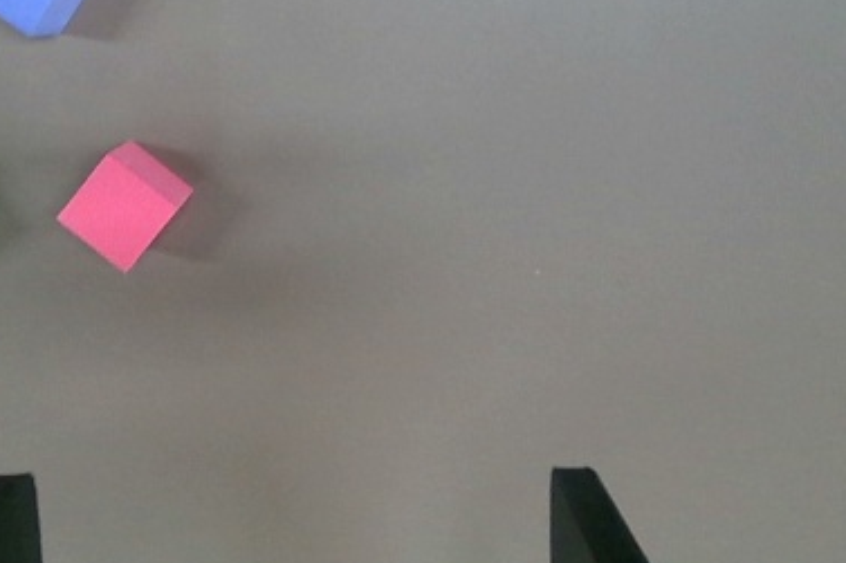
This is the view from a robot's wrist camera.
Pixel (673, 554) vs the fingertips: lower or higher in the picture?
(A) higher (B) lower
B
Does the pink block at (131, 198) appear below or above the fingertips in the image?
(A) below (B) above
B
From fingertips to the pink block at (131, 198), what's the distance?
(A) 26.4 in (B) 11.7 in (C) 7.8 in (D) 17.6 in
D
